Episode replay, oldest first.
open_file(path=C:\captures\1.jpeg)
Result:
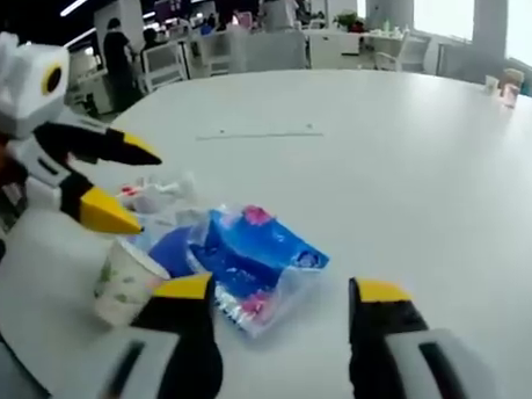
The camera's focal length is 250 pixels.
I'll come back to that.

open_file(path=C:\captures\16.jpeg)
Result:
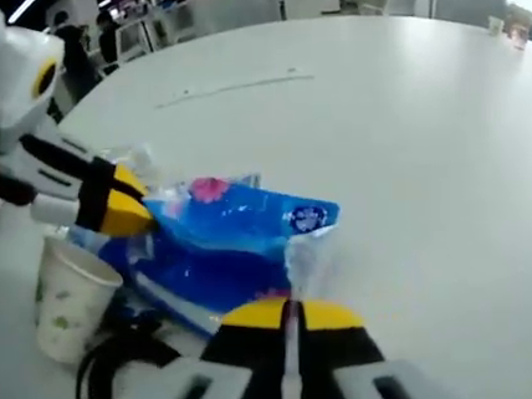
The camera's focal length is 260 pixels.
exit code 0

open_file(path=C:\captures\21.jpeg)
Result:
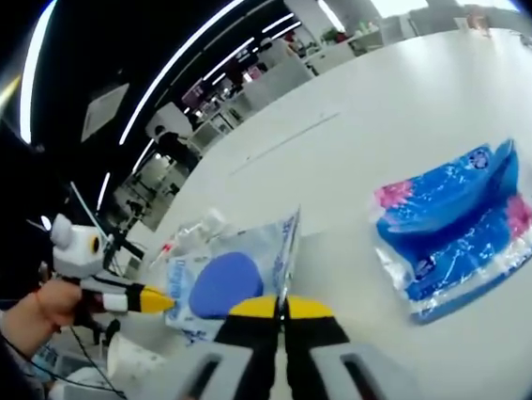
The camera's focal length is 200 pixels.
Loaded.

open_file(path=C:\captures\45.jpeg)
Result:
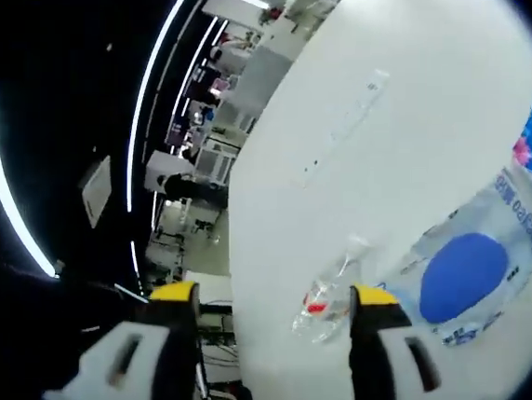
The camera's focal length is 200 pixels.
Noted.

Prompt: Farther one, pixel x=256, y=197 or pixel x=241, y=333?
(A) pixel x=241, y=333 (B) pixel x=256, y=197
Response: B

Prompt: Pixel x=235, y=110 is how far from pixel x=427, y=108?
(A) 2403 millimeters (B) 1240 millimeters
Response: A

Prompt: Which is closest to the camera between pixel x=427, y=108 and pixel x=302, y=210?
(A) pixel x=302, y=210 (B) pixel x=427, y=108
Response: B

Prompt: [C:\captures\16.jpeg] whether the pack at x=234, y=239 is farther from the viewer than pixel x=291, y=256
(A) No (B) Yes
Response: B

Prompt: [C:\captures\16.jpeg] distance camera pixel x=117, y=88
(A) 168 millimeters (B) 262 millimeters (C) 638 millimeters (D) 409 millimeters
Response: C

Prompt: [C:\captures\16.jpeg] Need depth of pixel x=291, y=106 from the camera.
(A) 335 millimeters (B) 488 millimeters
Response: A

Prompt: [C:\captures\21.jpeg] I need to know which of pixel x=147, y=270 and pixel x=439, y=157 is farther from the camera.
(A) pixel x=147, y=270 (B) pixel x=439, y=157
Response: A

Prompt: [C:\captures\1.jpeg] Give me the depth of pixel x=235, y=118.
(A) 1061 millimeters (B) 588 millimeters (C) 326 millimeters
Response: B

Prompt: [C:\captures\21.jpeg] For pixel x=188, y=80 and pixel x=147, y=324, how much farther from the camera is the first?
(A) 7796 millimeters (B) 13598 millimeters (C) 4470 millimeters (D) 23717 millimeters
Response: C

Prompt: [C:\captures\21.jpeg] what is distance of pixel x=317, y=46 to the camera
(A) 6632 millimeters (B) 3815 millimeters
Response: B

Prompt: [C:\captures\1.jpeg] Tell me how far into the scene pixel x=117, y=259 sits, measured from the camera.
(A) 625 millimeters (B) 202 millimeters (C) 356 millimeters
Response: B

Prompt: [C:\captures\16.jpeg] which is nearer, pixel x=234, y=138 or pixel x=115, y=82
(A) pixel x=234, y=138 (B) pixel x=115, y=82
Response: A

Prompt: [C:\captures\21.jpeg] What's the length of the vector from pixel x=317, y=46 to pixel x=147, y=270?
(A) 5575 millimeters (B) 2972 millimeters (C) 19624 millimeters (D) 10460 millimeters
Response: A

